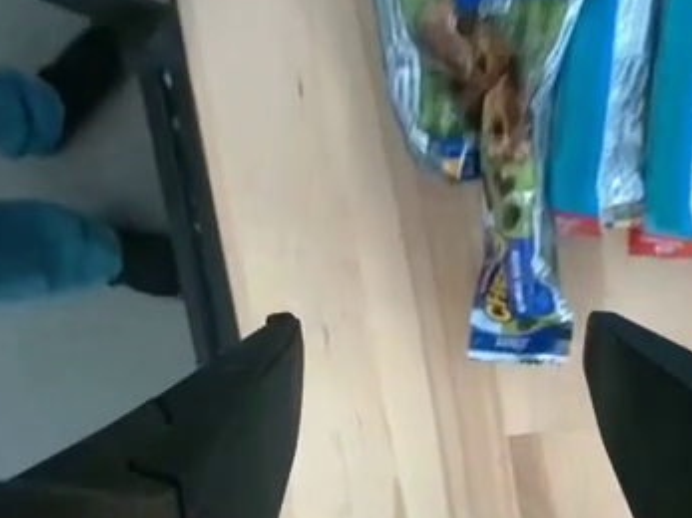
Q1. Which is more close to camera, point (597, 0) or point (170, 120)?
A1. point (597, 0)

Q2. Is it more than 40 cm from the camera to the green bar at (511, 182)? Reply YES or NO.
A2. NO

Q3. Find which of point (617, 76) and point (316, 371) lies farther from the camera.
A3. point (316, 371)

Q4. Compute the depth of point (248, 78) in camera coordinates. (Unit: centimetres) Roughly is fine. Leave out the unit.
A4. 25

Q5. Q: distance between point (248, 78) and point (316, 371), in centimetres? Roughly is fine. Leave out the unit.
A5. 11

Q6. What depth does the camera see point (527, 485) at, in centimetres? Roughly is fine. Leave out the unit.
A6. 24

